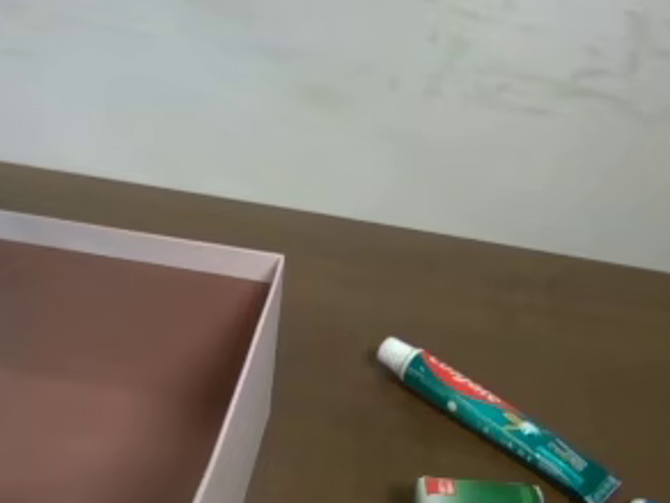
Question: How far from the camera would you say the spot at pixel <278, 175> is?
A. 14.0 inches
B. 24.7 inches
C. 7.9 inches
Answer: B.

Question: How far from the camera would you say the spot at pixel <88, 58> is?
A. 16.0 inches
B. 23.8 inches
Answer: B.

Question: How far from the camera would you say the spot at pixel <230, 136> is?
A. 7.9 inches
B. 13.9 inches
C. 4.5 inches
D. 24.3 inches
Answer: D.

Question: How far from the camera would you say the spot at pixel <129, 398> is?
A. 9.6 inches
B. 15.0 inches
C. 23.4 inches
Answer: B.

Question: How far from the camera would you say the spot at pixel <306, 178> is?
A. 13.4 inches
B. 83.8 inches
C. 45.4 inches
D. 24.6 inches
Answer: D.

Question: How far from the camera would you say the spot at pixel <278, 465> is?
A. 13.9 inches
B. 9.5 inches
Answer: A.

